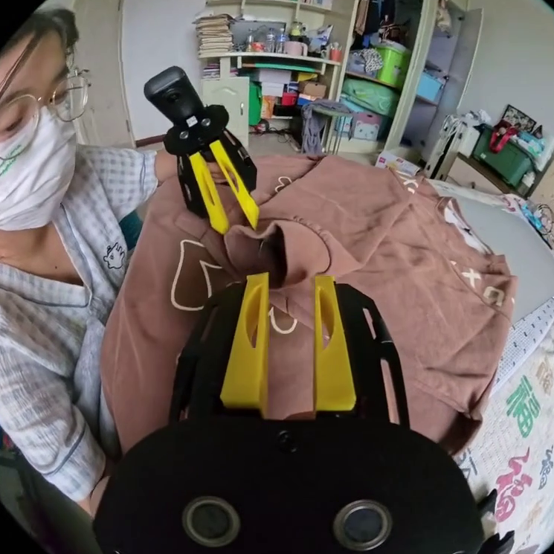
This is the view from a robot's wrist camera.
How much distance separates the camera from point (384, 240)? The camera is 30.5 centimeters from point (384, 240).
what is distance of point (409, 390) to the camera That's 17.5 centimeters.
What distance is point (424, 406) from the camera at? I'd say 16.7 centimeters.
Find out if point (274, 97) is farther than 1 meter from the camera Yes.
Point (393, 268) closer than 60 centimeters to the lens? Yes.
